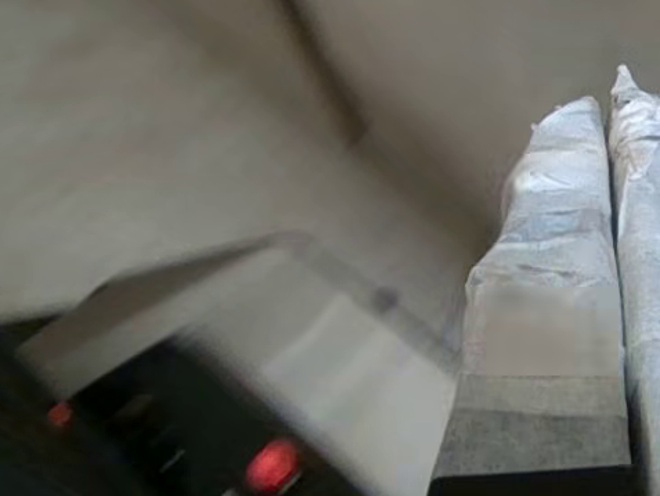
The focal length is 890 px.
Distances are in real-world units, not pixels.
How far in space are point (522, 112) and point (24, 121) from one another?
0.907 metres

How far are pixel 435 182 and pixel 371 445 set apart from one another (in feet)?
1.068

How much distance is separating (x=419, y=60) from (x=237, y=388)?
259 mm

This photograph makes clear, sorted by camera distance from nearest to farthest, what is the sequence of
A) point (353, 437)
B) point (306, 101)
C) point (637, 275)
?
point (637, 275) < point (353, 437) < point (306, 101)

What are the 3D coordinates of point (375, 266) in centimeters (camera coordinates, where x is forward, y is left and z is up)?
(96.8, -5.3, -1.9)

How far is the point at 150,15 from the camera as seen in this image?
1265mm

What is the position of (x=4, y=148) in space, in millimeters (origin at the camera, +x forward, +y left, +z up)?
(1243, 401, 130)

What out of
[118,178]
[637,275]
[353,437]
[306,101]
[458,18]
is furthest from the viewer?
[118,178]

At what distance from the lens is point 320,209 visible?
3.366 ft

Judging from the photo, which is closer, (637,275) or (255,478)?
(637,275)

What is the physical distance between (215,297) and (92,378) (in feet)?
0.331

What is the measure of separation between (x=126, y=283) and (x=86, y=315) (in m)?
0.036

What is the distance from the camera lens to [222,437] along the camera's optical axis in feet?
2.096

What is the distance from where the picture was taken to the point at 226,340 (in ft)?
2.206

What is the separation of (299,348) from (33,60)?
823mm

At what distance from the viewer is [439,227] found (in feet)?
3.108

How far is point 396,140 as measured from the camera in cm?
77.3

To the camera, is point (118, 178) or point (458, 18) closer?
point (458, 18)

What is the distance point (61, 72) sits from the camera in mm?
1275

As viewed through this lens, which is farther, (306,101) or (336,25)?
(306,101)

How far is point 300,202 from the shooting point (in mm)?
1039

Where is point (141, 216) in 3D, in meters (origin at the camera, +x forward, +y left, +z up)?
(1.110, 0.209, 0.039)

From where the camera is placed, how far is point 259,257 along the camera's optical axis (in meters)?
0.691
